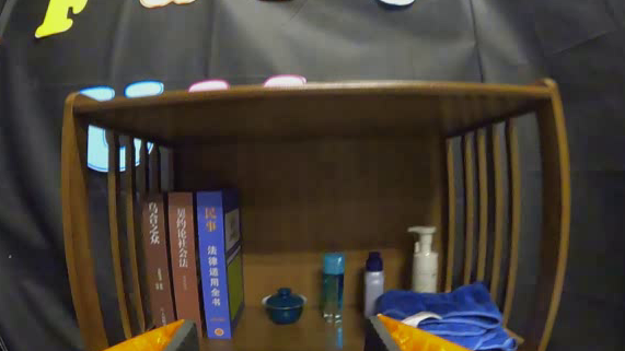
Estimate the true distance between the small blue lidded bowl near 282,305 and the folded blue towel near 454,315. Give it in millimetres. 277 millimetres
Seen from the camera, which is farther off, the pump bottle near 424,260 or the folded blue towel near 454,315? the pump bottle
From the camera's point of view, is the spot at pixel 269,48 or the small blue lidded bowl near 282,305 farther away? the spot at pixel 269,48
